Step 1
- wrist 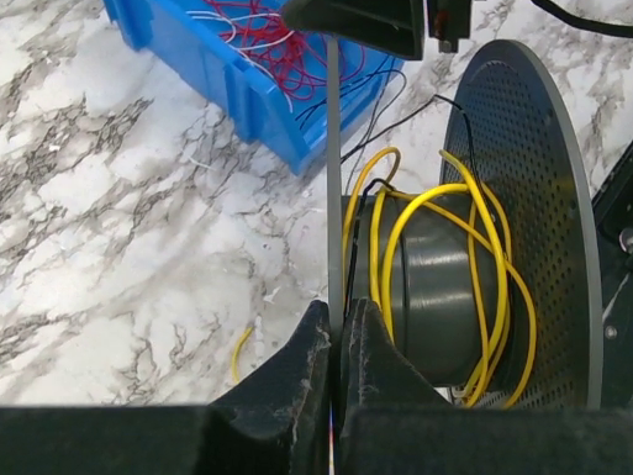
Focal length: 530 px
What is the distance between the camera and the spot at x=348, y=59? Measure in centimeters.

roughly 52.6 cm

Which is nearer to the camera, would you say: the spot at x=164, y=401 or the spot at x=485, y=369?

the spot at x=485, y=369

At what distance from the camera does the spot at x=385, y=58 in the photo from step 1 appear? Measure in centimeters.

roughly 48.1 cm

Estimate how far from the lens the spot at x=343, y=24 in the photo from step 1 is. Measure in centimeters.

roughly 28.1 cm

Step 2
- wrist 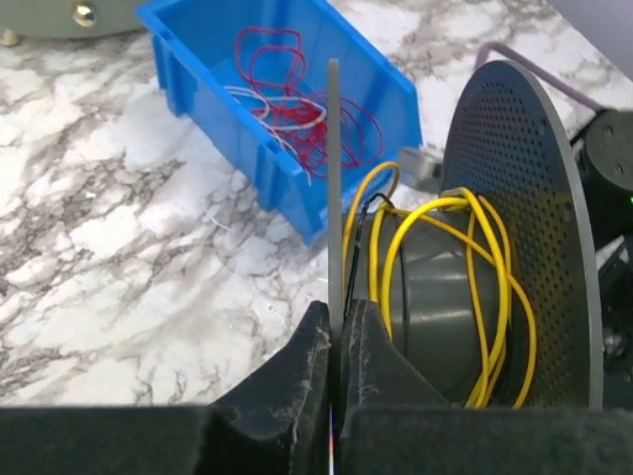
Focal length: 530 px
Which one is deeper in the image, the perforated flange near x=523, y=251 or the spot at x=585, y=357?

the perforated flange near x=523, y=251

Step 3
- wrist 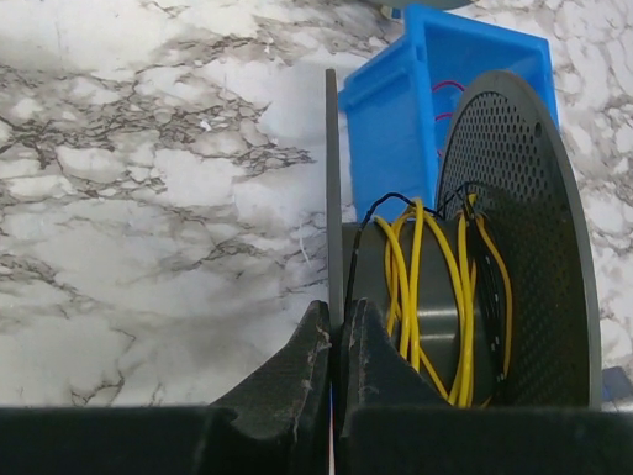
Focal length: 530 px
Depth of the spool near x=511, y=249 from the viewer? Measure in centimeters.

roughly 17.2 cm

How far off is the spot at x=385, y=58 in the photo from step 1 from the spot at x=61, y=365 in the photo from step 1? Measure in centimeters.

roughly 36.9 cm

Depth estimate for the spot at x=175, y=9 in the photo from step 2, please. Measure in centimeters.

roughly 48.6 cm

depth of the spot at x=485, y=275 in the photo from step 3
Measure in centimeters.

roughly 18.1 cm

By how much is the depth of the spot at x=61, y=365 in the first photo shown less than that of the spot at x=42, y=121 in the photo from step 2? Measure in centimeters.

11.4 cm

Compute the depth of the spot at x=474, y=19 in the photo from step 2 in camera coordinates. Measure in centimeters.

roughly 69.5 cm

